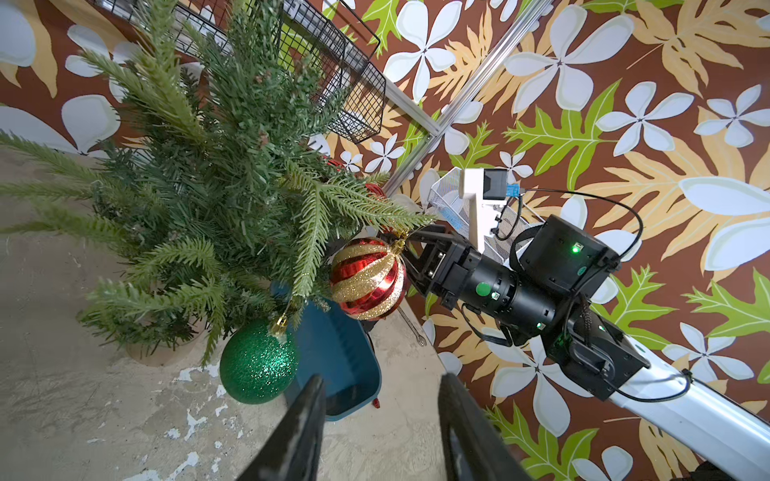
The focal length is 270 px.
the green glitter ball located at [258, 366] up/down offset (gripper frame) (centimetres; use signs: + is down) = 7.2
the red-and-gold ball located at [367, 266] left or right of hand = left
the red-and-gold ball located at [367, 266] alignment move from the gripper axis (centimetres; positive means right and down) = (-1.4, 3.8)
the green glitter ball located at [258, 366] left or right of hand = left
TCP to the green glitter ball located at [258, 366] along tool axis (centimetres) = 6.8
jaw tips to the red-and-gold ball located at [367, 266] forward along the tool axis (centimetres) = 13.6
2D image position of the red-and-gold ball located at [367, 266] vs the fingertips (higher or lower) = higher
